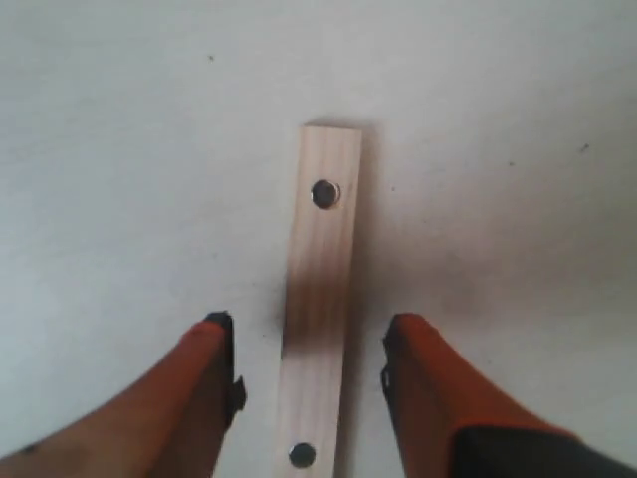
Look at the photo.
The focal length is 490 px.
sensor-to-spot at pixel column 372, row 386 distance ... 14.6 centimetres
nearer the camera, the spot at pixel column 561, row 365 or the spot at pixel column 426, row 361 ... the spot at pixel column 426, row 361
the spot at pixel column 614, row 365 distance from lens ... 15.0 centimetres
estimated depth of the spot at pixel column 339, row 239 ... 12.9 centimetres
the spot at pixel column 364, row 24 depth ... 13.4 centimetres
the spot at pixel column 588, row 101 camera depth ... 14.0 centimetres
